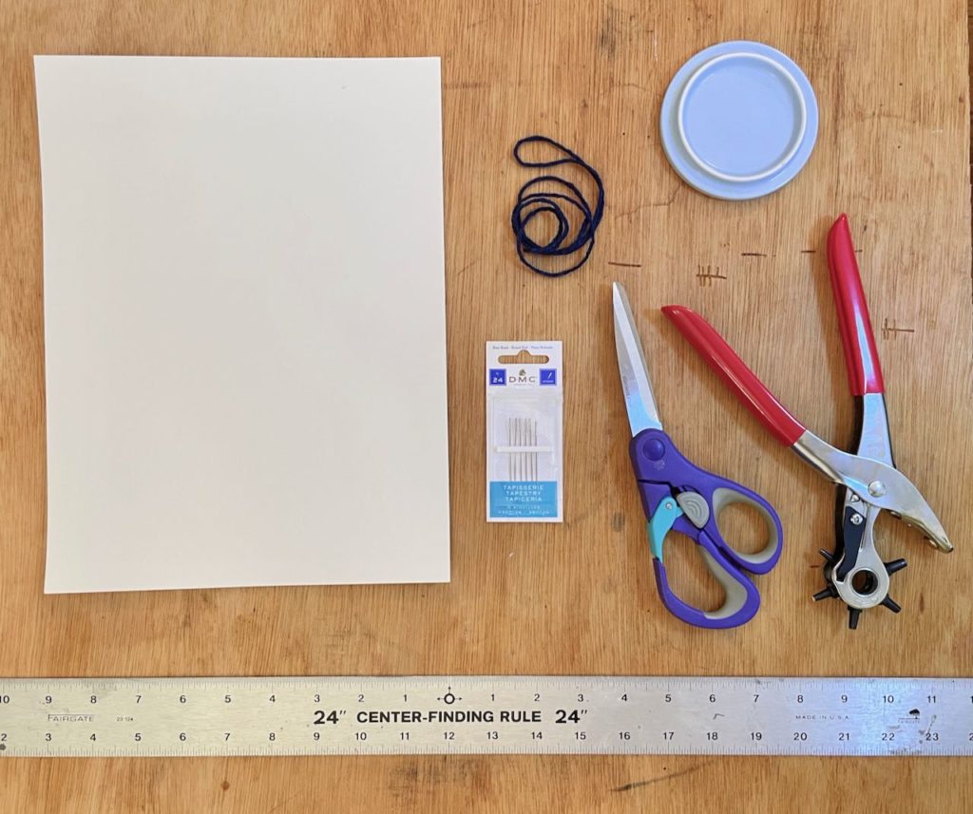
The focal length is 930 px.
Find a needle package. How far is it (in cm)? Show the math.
Position in the image: (524, 433)
Opposite edges: (524, 343), (525, 520)
Size in the image = sqrt((525 - 524)^2 + (520 - 343)^2) = 177 px
Actual size ≈ 10.4 cm
Distance = focal length * actual size / size in the image = 930 * 10.4 / 177 = 54.6 cm
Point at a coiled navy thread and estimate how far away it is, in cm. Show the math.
Position in the image: (556, 209)
Opposite edges: (551, 138), (561, 276)
Size in the image = sqrt((561 - 551)^2 + (276 - 138)^2) = 138 px
Actual size ≈ 8.1 cm
Distance = focal length * actual size / size in the image = 930 * 8.1 / 138 = 54.6 cm
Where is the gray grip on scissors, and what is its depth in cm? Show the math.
Position in the image: (772, 527)
Opposite edges: (719, 487), (772, 556)
Size in the image = sqrt((772 - 719)^2 + (556 - 487)^2) = 87 px
Actual size ≈ 4.9 cm
Distance = focal length * actual size / size in the image = 930 * 4.9 / 87 = 52.4 cm
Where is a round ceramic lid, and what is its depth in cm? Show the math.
Position in the image: (739, 121)
Opposite edges: (696, 189), (780, 52)
Size in the image = sqrt((780 - 696)^2 + (189 - 52)^2) = 161 px
Actual size ≈ 9.3 cm
Distance = focal length * actual size / size in the image = 930 * 9.3 / 161 = 53.7 cm
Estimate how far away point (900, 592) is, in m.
0.545
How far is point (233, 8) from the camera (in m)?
0.553
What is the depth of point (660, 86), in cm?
54.9
